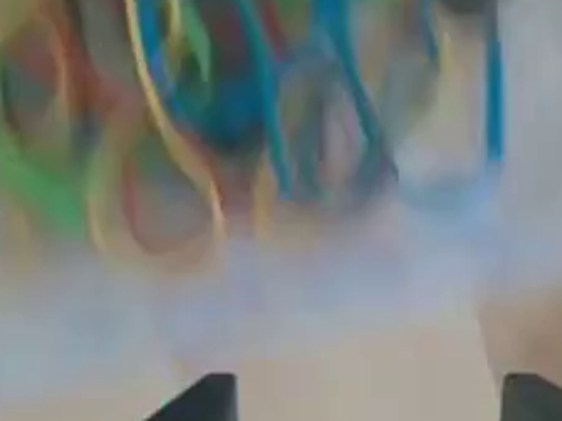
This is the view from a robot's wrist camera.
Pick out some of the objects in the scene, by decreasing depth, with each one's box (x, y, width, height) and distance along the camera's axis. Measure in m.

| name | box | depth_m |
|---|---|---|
| blue rubber band | [401, 10, 107, 198] | 0.240 |
| yellow rubber band | [253, 158, 64, 87] | 0.230 |
| yellow rubber band | [87, 119, 76, 148] | 0.221 |
| yellow rubber band | [35, 17, 39, 122] | 0.216 |

